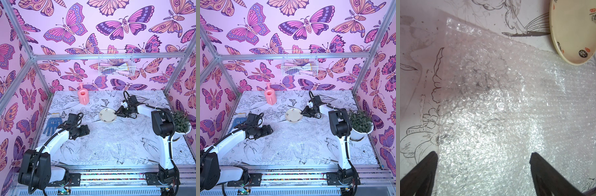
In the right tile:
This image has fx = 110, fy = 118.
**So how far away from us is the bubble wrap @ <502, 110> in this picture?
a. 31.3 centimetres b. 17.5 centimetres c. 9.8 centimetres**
b. 17.5 centimetres

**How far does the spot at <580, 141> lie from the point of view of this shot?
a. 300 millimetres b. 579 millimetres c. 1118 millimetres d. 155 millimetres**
a. 300 millimetres

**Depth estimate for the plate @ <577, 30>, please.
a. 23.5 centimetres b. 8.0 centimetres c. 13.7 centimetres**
a. 23.5 centimetres

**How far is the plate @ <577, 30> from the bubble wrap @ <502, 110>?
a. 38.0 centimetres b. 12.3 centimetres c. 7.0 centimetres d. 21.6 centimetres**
d. 21.6 centimetres

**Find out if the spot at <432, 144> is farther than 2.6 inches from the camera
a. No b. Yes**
b. Yes

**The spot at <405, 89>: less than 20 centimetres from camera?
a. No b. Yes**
b. Yes

